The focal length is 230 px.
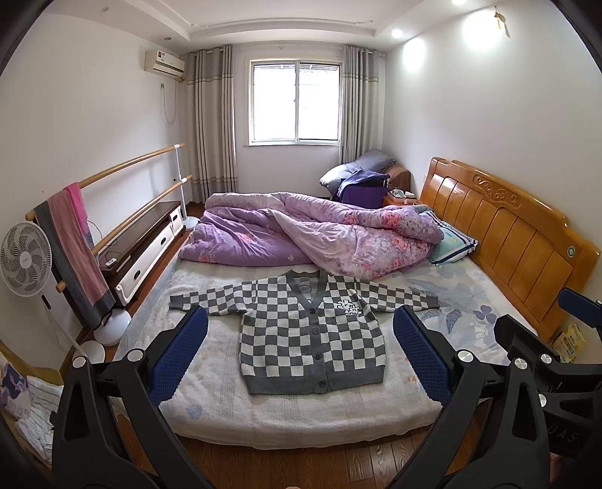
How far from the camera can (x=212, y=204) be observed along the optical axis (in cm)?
181.5

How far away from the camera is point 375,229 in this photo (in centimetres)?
140.0

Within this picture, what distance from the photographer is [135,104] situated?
1750 millimetres

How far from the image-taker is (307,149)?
3.428 meters

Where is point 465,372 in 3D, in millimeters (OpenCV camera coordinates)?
(64, 50, 61)

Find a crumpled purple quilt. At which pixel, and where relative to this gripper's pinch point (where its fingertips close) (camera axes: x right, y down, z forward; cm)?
(301, 233), offset (0.8, -8.7, 123.6)

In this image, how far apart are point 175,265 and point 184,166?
100.50 inches

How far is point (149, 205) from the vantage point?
74.87 inches

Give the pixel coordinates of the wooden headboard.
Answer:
(507,233)

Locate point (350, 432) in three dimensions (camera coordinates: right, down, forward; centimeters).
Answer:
(16.8, 62.6, 55.6)

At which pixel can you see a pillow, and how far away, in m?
(449, 242), 1.383 m

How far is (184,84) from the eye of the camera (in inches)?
102.96

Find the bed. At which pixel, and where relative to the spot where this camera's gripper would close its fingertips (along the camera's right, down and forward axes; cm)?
(211,406), offset (-29.9, 51.6, 46.2)

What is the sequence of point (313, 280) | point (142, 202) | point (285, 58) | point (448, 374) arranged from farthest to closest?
point (285, 58) → point (142, 202) → point (313, 280) → point (448, 374)

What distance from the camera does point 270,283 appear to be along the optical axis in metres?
1.188

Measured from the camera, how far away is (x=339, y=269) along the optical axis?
1247mm

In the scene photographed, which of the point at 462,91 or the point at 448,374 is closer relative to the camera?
the point at 448,374

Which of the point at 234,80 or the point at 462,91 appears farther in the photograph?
the point at 234,80

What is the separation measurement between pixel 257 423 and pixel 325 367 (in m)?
0.321

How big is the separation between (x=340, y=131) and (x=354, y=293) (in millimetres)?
2878

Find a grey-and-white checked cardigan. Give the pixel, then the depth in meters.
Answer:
(312, 331), 0.904 meters

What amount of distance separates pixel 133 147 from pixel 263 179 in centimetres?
209.5

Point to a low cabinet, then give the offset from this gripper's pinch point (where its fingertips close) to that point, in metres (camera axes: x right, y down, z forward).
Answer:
(143, 240), offset (-1.463, -0.051, 1.668)
